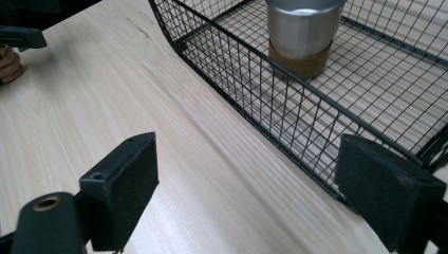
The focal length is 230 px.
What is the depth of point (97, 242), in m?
0.065
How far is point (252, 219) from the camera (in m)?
0.203
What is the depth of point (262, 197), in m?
0.212
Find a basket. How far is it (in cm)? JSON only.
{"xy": [375, 97], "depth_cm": 24.6}
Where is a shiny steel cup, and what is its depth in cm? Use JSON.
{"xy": [302, 19], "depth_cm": 20.1}
